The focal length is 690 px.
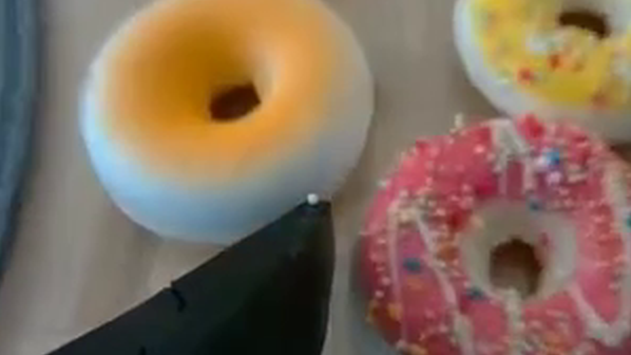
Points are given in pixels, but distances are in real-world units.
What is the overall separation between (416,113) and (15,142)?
0.240ft

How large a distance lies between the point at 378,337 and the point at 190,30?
6.2 cm

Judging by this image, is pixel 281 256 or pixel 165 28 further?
pixel 165 28

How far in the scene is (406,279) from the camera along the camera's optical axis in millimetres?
98

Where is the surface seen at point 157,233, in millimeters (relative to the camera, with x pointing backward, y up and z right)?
(-126, -9, -26)

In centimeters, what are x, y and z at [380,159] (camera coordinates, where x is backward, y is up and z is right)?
(-12.5, 0.3, 1.2)

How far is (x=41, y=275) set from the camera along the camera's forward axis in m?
0.13

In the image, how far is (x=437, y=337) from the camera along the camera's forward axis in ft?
0.30

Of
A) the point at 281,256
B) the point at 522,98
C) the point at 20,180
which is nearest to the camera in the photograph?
the point at 281,256

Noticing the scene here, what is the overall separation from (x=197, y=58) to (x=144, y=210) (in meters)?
0.03

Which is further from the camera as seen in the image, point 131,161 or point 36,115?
point 36,115

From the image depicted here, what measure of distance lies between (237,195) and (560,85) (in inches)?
2.14

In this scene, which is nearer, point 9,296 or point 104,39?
point 9,296

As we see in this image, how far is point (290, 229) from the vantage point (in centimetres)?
9.6

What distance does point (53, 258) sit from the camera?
127 millimetres

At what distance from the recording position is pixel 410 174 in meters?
0.11

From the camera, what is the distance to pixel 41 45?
0.15m

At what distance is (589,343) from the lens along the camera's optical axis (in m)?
0.09

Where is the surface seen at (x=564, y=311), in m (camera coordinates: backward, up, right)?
(-0.092, -0.019, 0.035)

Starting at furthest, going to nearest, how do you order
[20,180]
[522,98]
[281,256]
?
[20,180]
[522,98]
[281,256]

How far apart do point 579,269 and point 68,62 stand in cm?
10.7

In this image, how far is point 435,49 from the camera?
13.5cm

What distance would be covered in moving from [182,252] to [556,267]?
62mm
